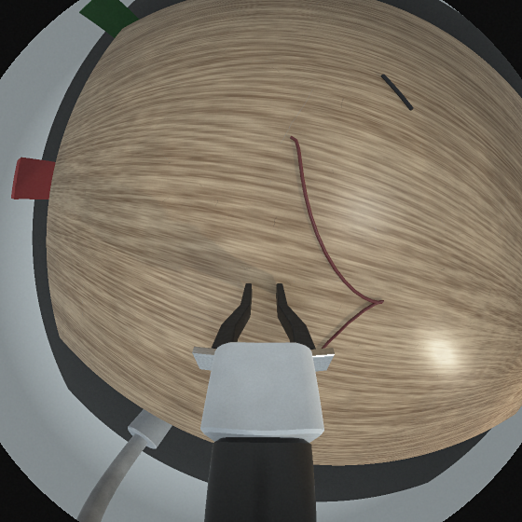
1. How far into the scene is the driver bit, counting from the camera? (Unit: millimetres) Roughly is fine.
Roughly 120 mm
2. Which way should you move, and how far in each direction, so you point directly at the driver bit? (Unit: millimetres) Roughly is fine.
Right 144 mm, then up 210 mm
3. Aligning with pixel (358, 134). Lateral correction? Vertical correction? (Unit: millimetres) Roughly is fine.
Right 89 mm, then up 143 mm
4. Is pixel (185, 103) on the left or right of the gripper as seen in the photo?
Left
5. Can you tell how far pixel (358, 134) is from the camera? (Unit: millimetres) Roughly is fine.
Roughly 145 mm
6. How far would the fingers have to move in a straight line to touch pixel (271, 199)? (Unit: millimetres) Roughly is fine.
Roughly 81 mm
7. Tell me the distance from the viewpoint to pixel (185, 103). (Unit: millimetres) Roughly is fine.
Roughly 168 mm
